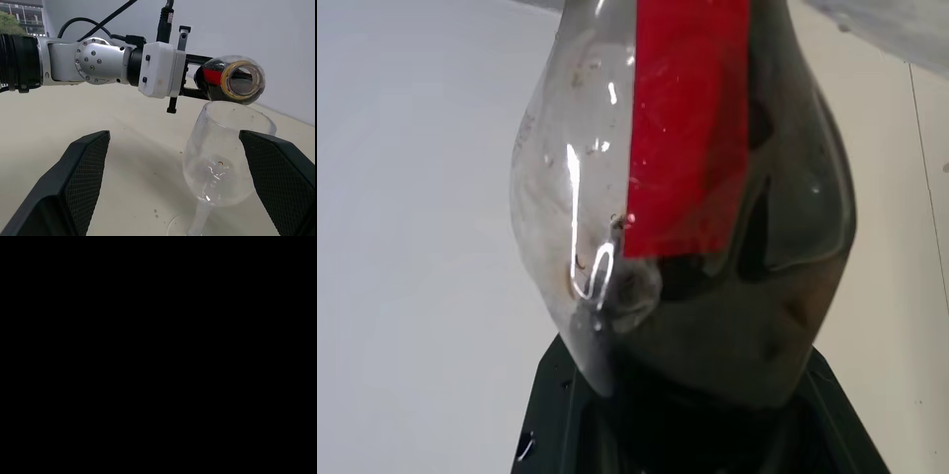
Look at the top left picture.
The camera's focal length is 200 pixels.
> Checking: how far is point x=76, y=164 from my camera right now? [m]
0.066 m.
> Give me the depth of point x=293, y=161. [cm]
6.8 cm.
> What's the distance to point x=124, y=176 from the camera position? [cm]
31.7 cm.
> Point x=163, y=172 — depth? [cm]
33.6 cm.
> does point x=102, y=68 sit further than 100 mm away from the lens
Yes.
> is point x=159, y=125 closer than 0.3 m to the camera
No.
